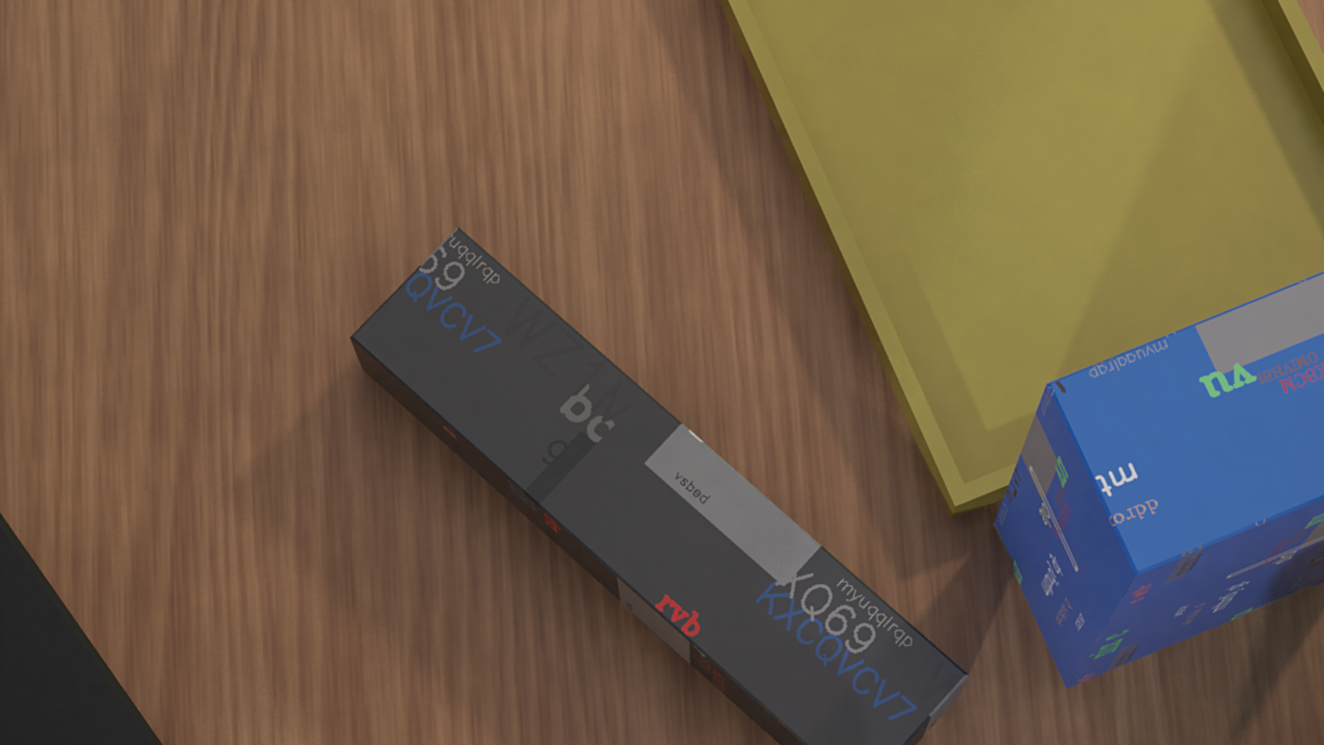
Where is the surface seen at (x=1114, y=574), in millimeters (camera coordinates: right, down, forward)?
(118, 53, 815)

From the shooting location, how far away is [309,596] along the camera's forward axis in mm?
961

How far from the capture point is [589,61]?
1.007m

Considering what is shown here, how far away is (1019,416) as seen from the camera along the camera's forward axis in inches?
38.15

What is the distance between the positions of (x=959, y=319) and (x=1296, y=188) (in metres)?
0.115

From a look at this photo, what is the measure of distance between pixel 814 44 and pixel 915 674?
0.707 feet

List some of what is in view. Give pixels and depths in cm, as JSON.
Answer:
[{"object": "box", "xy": [651, 509], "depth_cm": 92.7}]

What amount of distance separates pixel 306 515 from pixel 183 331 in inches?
2.85

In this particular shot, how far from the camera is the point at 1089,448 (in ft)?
2.622

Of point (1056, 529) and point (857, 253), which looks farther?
point (857, 253)

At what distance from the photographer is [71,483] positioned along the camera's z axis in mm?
972

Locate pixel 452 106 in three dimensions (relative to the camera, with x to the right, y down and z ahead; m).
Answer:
(-0.067, -0.085, 1.003)

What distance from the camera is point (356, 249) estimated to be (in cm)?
99.1

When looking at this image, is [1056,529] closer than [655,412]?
Yes

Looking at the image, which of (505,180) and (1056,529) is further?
(505,180)

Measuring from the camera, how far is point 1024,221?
3.236ft

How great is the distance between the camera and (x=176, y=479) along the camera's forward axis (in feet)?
3.187

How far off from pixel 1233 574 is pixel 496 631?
231mm
